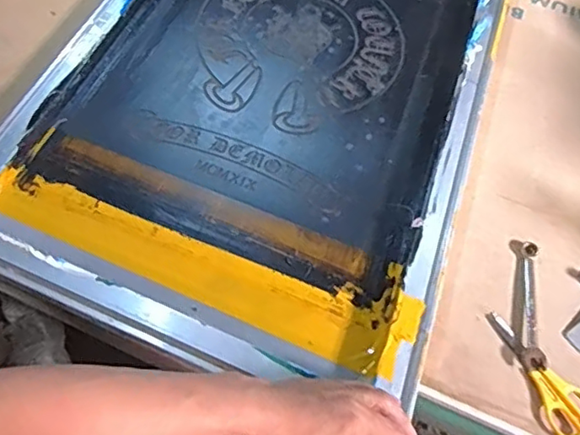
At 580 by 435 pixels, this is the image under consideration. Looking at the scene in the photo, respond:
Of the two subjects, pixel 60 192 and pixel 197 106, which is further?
pixel 197 106

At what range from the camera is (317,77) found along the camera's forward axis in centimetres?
77.7

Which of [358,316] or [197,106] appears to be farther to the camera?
[197,106]

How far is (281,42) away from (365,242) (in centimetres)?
32.2

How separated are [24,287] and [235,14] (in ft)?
1.57

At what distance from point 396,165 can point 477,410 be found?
281 mm

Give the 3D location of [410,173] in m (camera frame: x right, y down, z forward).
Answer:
(0.145, -0.057, 0.717)

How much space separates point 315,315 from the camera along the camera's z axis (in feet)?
2.05

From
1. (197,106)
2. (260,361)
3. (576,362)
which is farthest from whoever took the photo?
(197,106)

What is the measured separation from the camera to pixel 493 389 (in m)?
0.61

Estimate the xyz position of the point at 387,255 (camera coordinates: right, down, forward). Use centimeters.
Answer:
(10.5, 4.0, 66.2)

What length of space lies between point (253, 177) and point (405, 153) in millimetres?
196

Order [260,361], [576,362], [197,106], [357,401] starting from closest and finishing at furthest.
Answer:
[357,401] → [260,361] → [576,362] → [197,106]

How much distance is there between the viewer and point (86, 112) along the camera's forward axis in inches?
28.05

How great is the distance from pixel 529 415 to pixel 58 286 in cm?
48.2

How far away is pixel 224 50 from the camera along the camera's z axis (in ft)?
2.57

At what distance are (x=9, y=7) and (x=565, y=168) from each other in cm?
80.6

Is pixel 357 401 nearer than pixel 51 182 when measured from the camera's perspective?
Yes

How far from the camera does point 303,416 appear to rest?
49.8 centimetres

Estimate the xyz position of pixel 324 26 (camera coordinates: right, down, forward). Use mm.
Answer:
(49, -282, 822)

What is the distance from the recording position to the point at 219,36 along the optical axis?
792mm

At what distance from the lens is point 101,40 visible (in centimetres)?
74.9

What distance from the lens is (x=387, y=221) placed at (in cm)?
68.2
